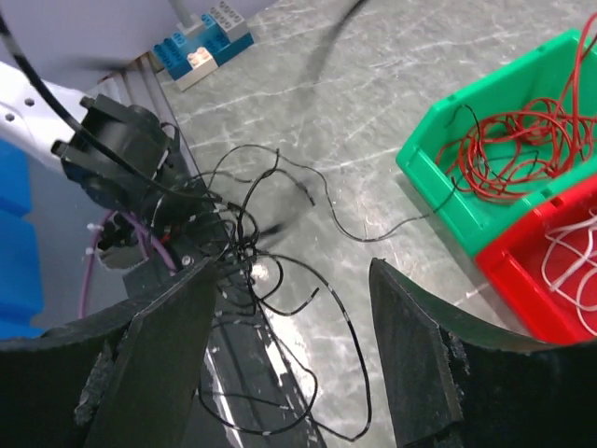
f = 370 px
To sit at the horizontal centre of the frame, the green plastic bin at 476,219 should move left.
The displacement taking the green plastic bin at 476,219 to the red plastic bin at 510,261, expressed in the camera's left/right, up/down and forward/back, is 0.017m right, 0.032m down and 0.021m back.
